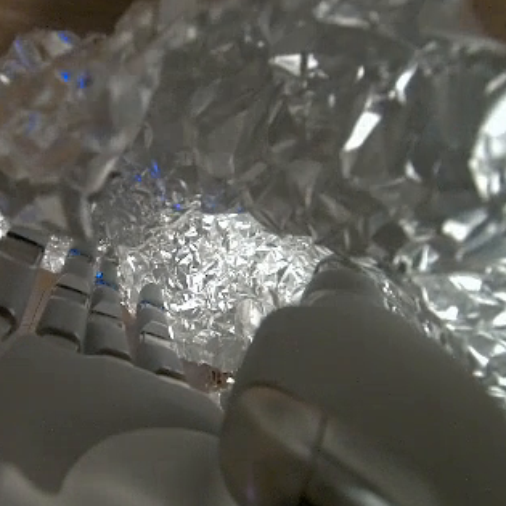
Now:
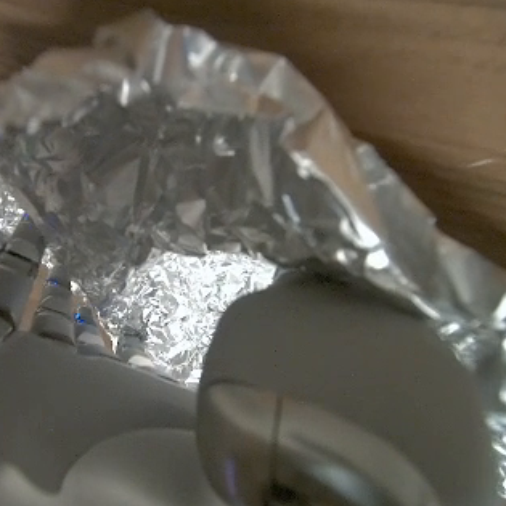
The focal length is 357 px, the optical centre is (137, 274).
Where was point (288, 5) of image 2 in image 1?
out of view
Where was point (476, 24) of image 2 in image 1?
out of view
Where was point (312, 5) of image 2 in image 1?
out of view
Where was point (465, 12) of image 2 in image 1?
out of view
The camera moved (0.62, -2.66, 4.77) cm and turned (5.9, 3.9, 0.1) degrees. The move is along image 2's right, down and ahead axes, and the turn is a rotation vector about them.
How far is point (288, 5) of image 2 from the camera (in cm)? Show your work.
In image 1: out of view, so can't triangulate
Depth ≈ 7.8 cm
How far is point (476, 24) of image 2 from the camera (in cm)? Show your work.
In image 1: out of view, so can't triangulate
Depth ≈ 7.0 cm
